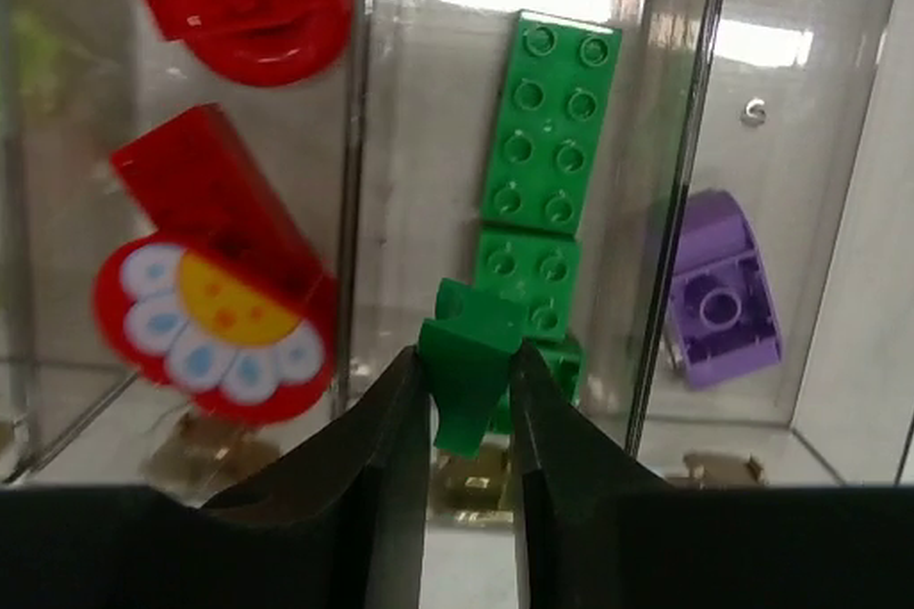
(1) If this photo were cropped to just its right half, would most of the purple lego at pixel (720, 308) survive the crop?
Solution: Yes.
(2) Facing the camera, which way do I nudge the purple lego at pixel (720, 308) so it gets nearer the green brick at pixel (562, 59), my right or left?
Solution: Right.
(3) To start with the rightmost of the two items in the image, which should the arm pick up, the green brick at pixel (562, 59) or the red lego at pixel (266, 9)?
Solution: The green brick.
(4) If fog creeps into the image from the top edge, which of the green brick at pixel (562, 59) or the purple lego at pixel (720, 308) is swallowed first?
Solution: The green brick.
